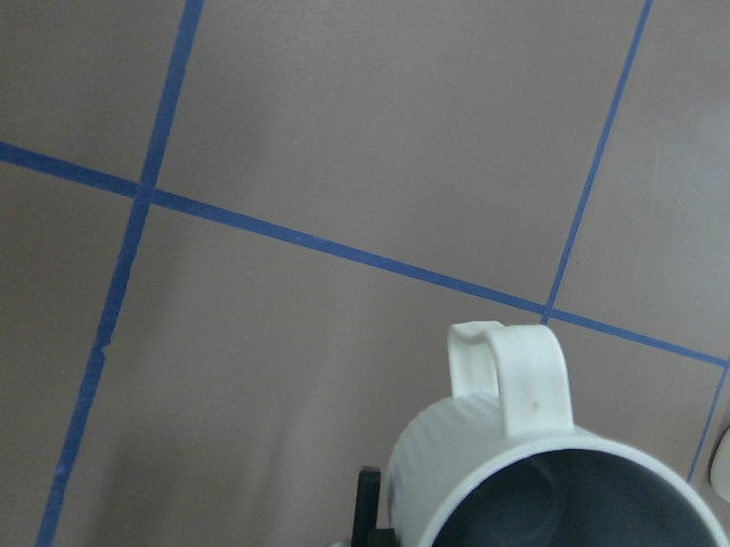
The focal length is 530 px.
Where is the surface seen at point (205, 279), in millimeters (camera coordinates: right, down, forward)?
(-108, 2, 360)

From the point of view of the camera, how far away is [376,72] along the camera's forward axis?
0.392m

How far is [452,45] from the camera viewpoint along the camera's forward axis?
419 millimetres

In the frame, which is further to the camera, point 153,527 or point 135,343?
point 153,527

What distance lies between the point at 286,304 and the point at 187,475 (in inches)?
5.55

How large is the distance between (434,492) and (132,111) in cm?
28.2

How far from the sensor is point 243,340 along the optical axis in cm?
38.1

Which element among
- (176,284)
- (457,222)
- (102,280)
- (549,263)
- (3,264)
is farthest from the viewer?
(549,263)

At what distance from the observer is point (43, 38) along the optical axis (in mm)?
290

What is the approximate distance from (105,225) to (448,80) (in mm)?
277

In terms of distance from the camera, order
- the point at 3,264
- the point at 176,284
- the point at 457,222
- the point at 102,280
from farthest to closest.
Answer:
1. the point at 457,222
2. the point at 176,284
3. the point at 102,280
4. the point at 3,264

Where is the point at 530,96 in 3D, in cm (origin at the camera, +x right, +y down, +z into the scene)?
(14.6, -16.0, 47.0)

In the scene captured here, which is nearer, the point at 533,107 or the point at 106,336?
the point at 106,336

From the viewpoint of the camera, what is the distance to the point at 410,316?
45.1 cm

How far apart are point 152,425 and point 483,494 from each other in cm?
24.9

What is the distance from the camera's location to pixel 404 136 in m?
0.414

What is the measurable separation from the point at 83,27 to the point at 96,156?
0.071 metres

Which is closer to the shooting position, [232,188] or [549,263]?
[232,188]

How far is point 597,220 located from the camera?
54.6 cm

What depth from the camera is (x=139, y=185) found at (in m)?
0.328

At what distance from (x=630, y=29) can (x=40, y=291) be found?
553 mm

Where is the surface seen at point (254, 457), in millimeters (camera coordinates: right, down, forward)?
(-84, 138, 404)

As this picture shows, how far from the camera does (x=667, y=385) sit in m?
0.677
